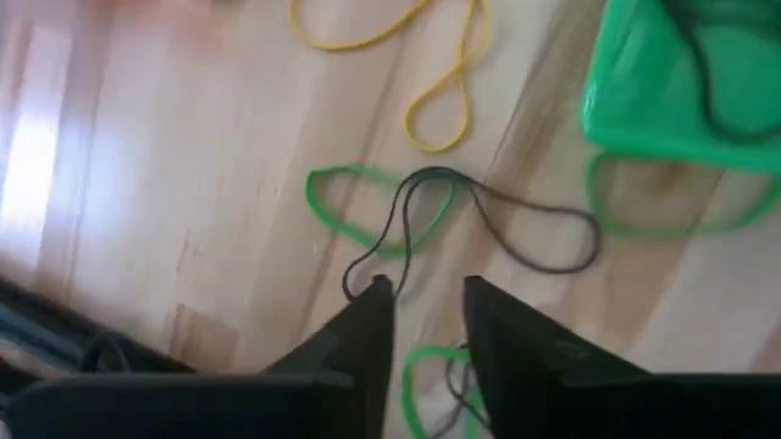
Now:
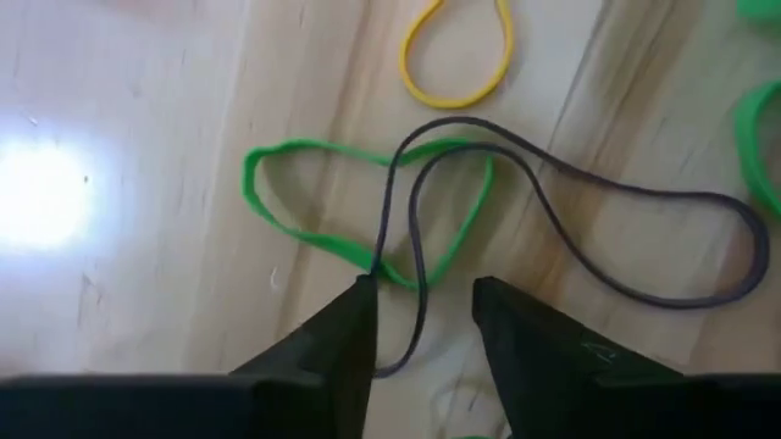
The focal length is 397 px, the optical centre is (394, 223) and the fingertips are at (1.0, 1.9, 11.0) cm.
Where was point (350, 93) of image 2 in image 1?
[373, 134]
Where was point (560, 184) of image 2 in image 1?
[491, 202]
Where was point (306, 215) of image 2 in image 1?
[339, 211]
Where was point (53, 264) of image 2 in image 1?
[165, 230]
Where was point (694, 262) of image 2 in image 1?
[564, 247]
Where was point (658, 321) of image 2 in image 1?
[545, 280]
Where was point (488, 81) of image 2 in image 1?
[453, 138]
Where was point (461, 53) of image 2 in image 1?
[439, 121]
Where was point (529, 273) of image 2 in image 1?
[471, 251]
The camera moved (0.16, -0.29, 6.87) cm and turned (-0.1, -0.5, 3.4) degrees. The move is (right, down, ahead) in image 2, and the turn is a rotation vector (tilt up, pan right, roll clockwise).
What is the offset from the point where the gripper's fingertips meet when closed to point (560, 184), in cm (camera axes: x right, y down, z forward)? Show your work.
In image 1: (491, 202)
Lens distortion: small
Without the rotation = (491, 202) rotated by (0.1, 0.5, -3.4) degrees = (493, 195)
Shift in x = 493 - 560 = -67 px
Pixels from centre = 493 - 394 = 99 px
Depth = (focal length * move right - pixels from centre * move ahead) / shift = (397 * 0.16 - 99 * 6.87) / (-67) = (63.52 - 680.13) / (-67) = -616.61 / (-67) = 9.2 cm
Right of the camera = (x - centre x) * depth / focal length = (560 - 394) * 9.2 / 397 = 3.8 cm
Down from the camera = (y - centre y) * depth / focal length = (184 - 223) * 9.2 / 397 = -0.9 cm
From the fingertips = (right, down, depth) - fingertips = (3.8, -0.9, 9.2) - (1.0, 1.9, 11.0) = (2.8, -2.8, -1.8) cm
Between the fingers? no
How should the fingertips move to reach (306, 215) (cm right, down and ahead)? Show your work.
In image 1: (339, 211)
Lens distortion: small
Without the rotation = (339, 211) rotated by (0.1, 0.5, -3.4) degrees = (342, 213)
Shift in x = 342 - 306 = 36 px
Pixels from centre = 342 - 394 = -52 px
Depth = (focal length * move right - pixels from centre * move ahead) / shift = (397 * 0.16 - (-52) * 6.87) / 36 = (63.52 - (-357.24)) / 36 = 420.76 / 36 = 11.7 cm
Right of the camera = (x - centre x) * depth / focal length = (306 - 394) * 11.7 / 397 = -2.6 cm
Down from the camera = (y - centre y) * depth / focal length = (215 - 223) * 11.7 / 397 = -0.2 cm
From the fingertips = (right, down, depth) - fingertips = (-2.6, -0.2, 11.7) - (1.0, 1.9, 11.0) = (-3.6, -2.1, 0.7) cm
Between the fingers? maybe
